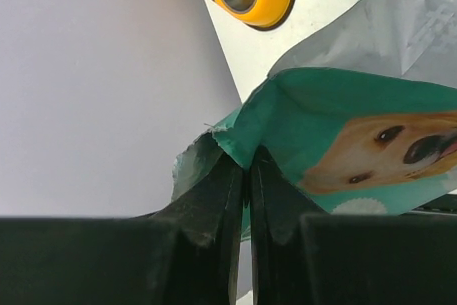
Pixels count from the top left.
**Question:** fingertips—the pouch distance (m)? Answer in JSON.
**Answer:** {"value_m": 0.070}

